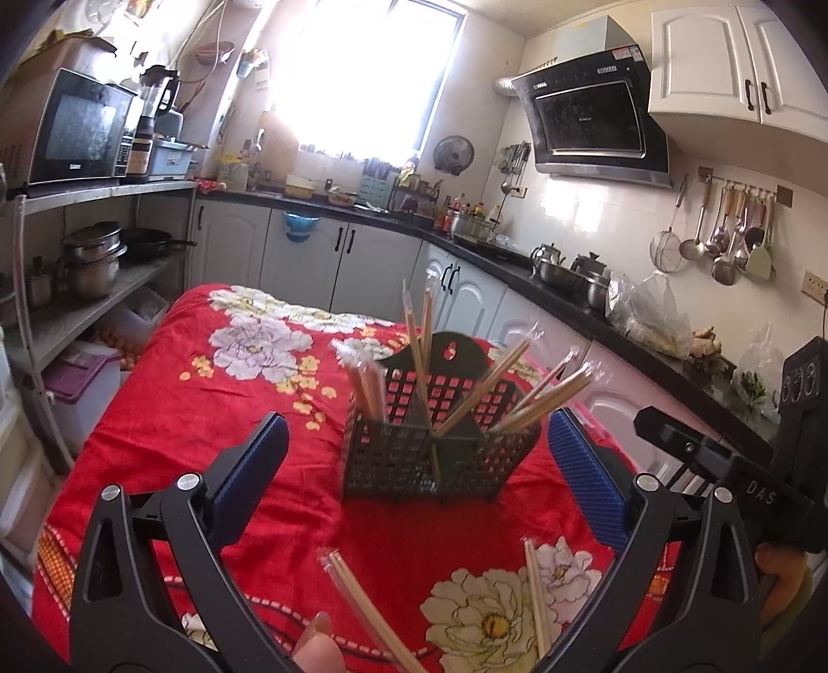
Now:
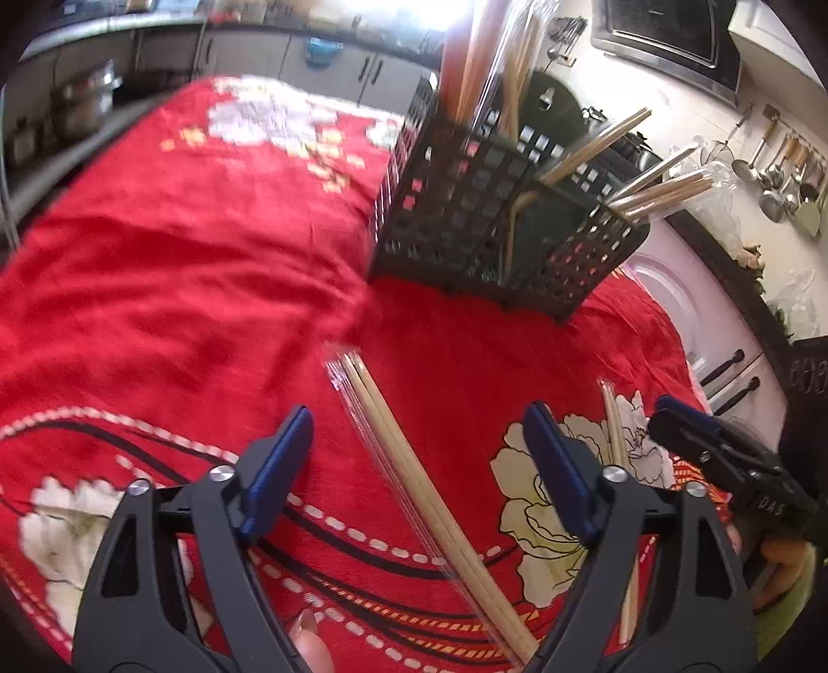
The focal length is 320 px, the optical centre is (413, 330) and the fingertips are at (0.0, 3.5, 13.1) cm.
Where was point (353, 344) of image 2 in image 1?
[333, 547]
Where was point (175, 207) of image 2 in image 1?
[207, 450]
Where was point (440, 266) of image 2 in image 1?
[387, 489]
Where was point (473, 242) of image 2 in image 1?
[404, 474]
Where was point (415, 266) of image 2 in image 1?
[371, 491]
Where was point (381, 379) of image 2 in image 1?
[351, 565]
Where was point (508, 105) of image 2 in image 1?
[416, 372]
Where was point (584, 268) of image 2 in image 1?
[495, 469]
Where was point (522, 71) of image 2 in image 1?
[424, 342]
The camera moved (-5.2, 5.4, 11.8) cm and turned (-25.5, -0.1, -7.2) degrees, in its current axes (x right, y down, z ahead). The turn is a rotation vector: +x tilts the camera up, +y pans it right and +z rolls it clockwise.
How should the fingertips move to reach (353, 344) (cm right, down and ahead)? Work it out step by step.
In image 1: (333, 547)
Lens distortion: too large to triangulate
Depth by eye ~ 15.3 cm
Right of the camera = (x - centre x) * depth / focal length = (353 - 413) * 15.3 / 320 = -2.9 cm
Down from the camera = (y - centre y) * depth / focal length = (344 - 330) * 15.3 / 320 = 0.7 cm
From the fingertips = (right, down, depth) - fingertips = (-2.9, 0.7, 15.3) - (0.0, 3.5, 13.1) = (-2.9, -2.8, 2.2) cm
Between the fingers? no
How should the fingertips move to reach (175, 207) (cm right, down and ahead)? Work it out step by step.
In image 1: (207, 450)
Lens distortion: too large to triangulate
Depth by eye ~ 15.5 cm
Right of the camera ~ -15.6 cm
Down from the camera ~ -8.0 cm
From the fingertips = (right, down, depth) - fingertips = (-15.6, -8.0, 15.5) - (0.0, 3.5, 13.1) = (-15.6, -11.5, 2.4) cm
Between the fingers? no
